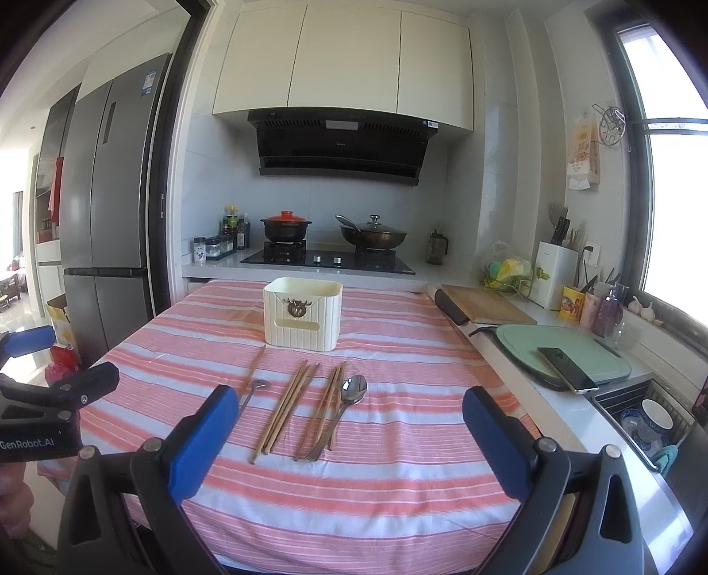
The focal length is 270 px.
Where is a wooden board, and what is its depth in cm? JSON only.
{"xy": [480, 304], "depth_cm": 74.2}
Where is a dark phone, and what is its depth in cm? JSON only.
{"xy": [571, 374], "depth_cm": 36.7}
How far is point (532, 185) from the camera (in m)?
0.869
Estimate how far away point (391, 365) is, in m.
0.545
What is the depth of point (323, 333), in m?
0.564
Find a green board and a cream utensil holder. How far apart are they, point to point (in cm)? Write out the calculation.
Green board: at (522, 342), depth ≈ 51.0 cm
Cream utensil holder: at (301, 310), depth ≈ 54.8 cm
Gap in the image plane ≈ 48.5 cm
Depth gap = 54.8 − 51.0 = 3.8 cm
Total distance = √(gap in the image plane² + depth gap²) = √(48.5² + 3.8²) = 48.6 cm
